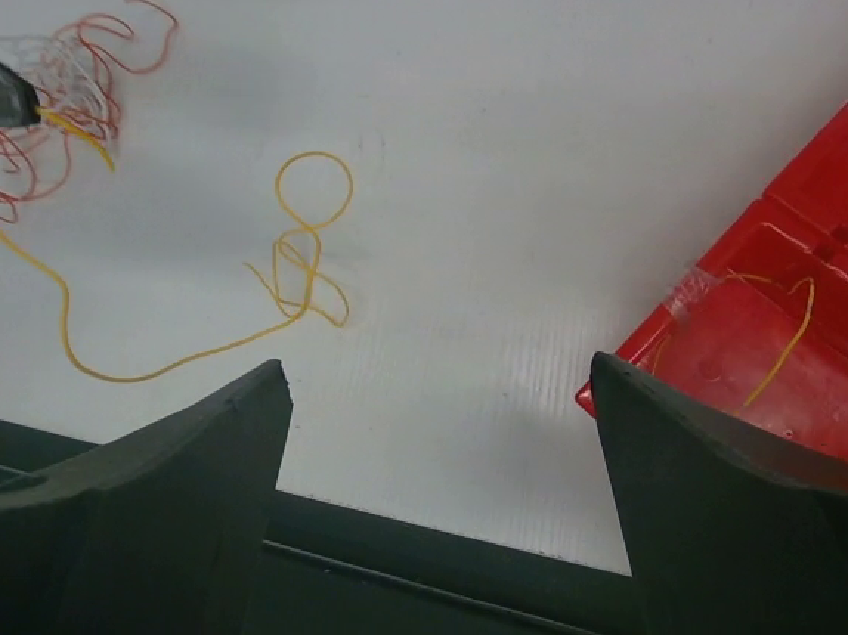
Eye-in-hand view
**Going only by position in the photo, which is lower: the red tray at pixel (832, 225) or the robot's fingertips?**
the robot's fingertips

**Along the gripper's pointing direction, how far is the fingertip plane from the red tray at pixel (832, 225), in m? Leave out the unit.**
0.092

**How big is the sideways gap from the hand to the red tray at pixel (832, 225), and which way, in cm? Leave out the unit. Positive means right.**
16.0

